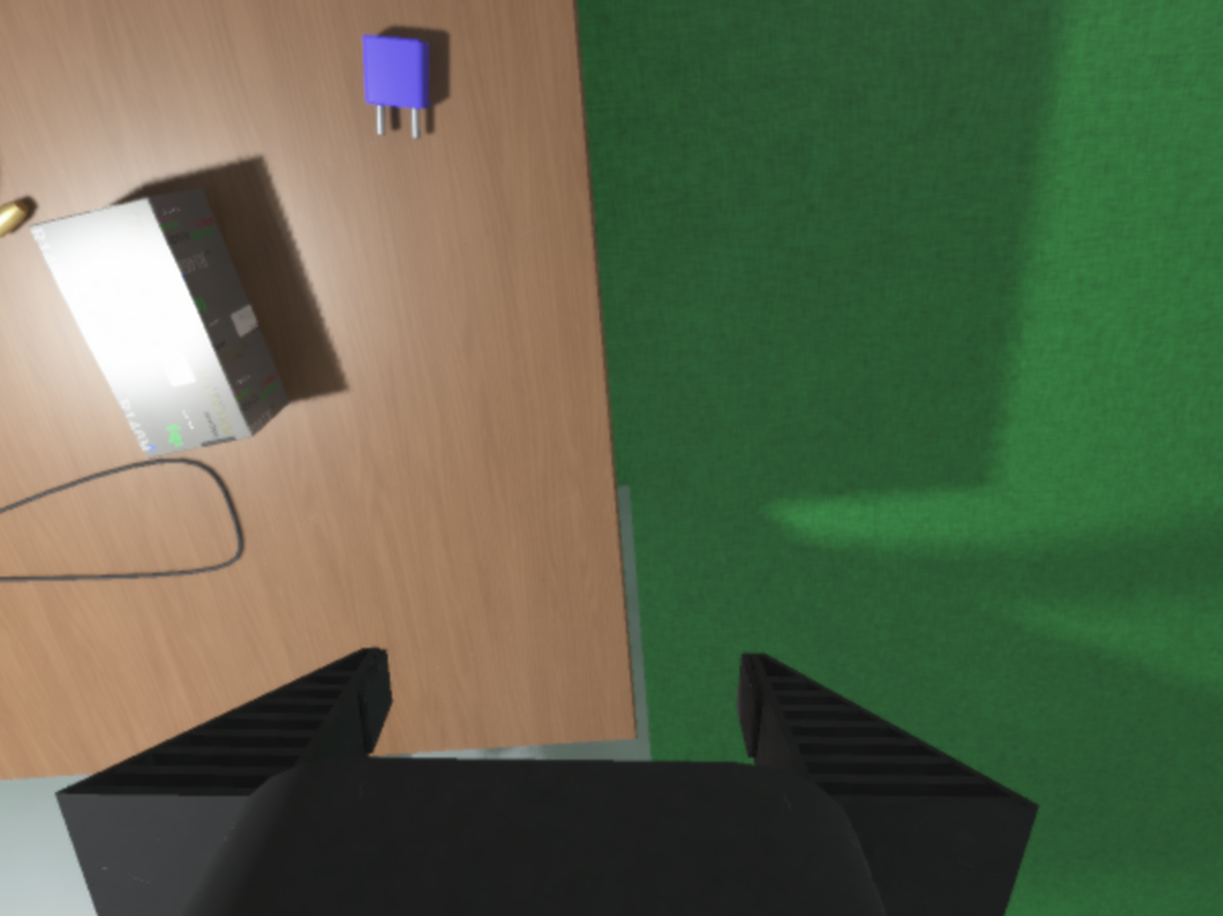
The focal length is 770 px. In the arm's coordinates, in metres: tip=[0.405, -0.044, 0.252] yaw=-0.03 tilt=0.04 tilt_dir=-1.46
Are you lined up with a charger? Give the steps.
Charger: pixel (397, 76)
Where the gripper would land: (587, 312)
Offset right in the image ≈ -0.101 m
Offset up in the image ≈ 0.126 m
Image right, in the arm's axes = (cos(yaw), sin(yaw)) = (cos(-0.03), sin(-0.03)) = (1.000, -0.030)
Image up, in the arm's axes = (-sin(yaw), cos(yaw)) = (0.030, 1.000)
Move = offset right × image right + offset up × image up = -0.101 × (1.000, -0.030) + 0.126 × (0.030, 1.000) = (-0.097, 0.129) m
Target = tip + move = (0.405, -0.044) + (-0.097, 0.129) = (0.308, 0.085) m
Distance to move = √((-0.097)² + 0.129²) = 0.161 m
Lined up (within 0.02 m)? 0.161 ≥ 0.02, so no
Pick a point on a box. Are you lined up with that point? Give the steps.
Box: pixel (165, 319)
Where the gripper would land: (587, 312)
Offset right in the image ≈ -0.226 m
Offset up in the image ≈ 0.005 m
Image right, in the arm's axes = (cos(yaw), sin(yaw)) = (cos(-0.03), sin(-0.03)) = (1.000, -0.030)
Image up, in the arm's axes = (-sin(yaw), cos(yaw)) = (0.030, 1.000)
Move = offset right × image right + offset up × image up = -0.226 × (1.000, -0.030) + 0.005 × (0.030, 1.000) = (-0.226, 0.012) m
Target = tip + move = (0.405, -0.044) + (-0.226, 0.012) = (0.179, -0.032) m
Distance to move = √((-0.226)² + 0.012²) = 0.226 m
Lined up (within 0.02 m)? 0.226 ≥ 0.02, so no
